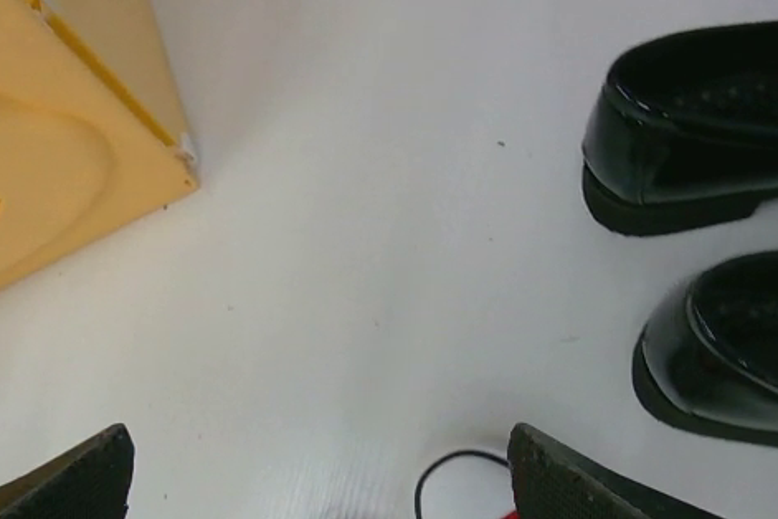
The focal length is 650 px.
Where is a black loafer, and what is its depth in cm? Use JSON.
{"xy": [716, 123], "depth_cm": 29.4}
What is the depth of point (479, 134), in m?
0.436
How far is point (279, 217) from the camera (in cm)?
47.1
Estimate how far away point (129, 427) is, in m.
0.466
